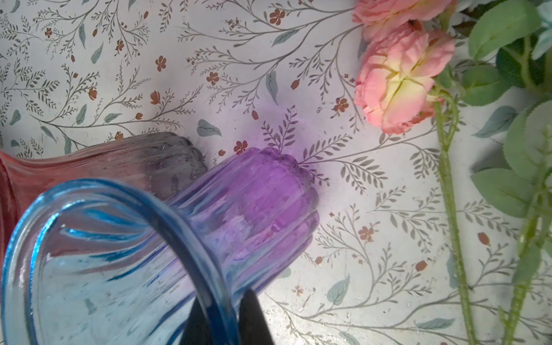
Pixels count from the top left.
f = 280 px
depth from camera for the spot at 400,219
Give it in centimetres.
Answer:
27.4 centimeters
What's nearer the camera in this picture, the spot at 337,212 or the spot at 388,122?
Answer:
The spot at 388,122
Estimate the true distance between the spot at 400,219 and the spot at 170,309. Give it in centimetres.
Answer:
21.3 centimeters
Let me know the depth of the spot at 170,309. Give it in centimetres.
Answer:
13.3 centimeters
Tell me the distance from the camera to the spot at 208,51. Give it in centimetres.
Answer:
29.7 centimeters
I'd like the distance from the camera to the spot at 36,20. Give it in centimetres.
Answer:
35.1 centimeters
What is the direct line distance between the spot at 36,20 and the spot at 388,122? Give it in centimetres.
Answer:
49.9 centimeters
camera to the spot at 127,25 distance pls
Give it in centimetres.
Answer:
31.7 centimeters
